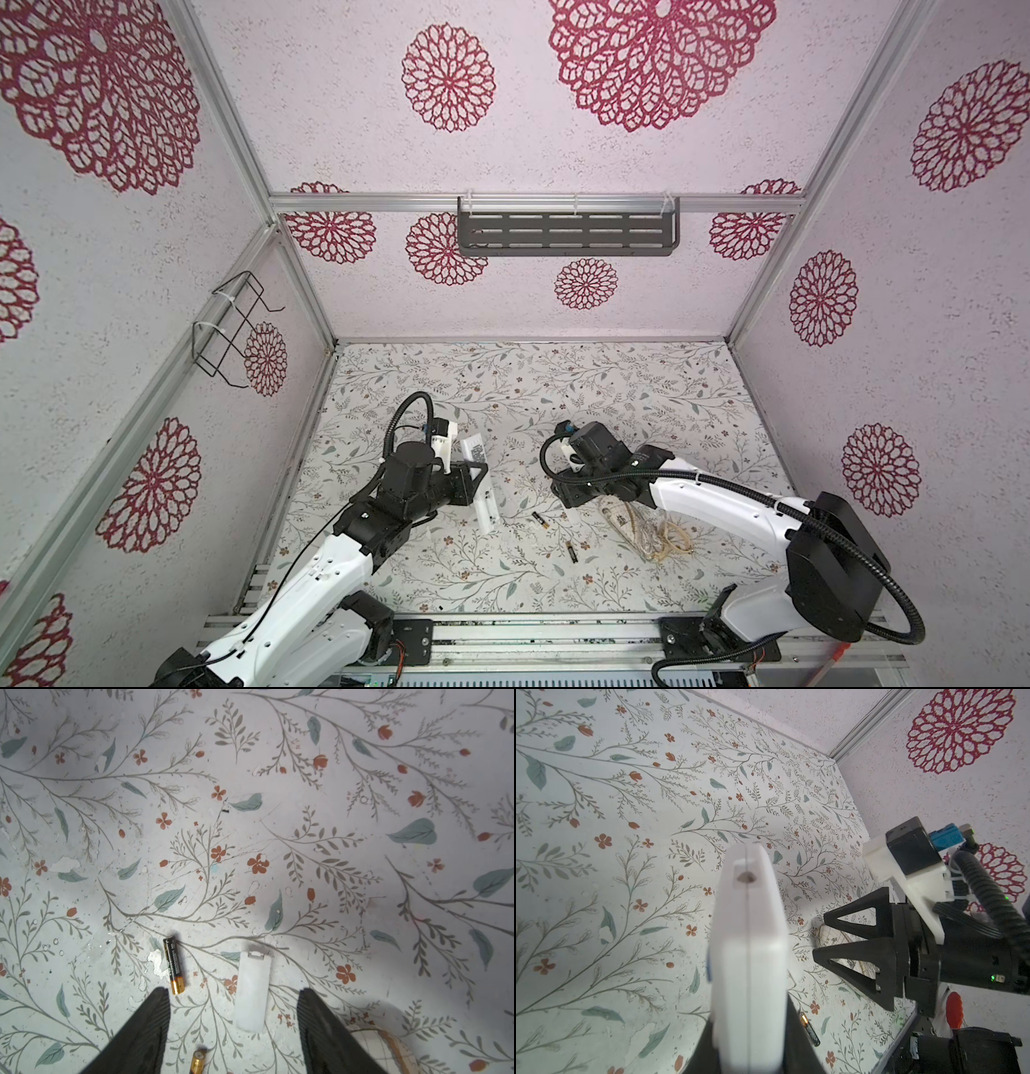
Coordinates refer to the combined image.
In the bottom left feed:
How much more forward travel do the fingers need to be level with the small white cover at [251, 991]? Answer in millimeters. 52 mm.
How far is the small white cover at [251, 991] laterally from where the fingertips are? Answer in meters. Right: 0.015 m.
